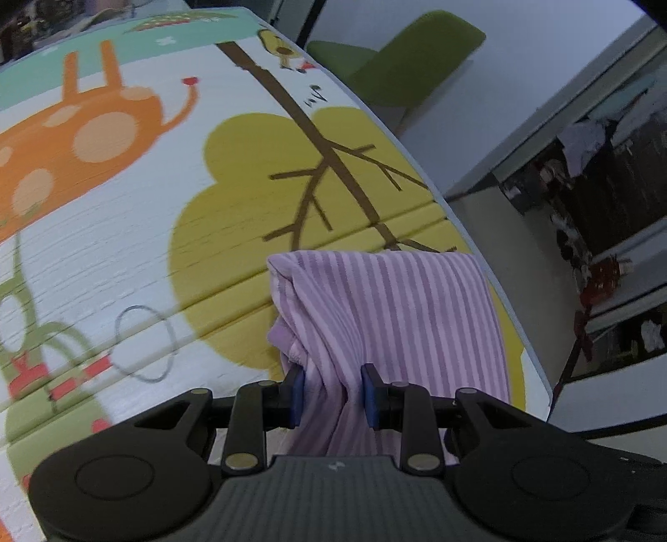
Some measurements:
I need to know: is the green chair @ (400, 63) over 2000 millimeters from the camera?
no

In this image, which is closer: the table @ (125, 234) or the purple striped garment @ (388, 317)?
the purple striped garment

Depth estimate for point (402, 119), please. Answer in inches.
50.8 inches

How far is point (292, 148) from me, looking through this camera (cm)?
27.9 centimeters

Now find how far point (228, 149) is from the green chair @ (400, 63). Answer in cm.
93.6 centimeters

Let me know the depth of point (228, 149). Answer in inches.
9.8 inches

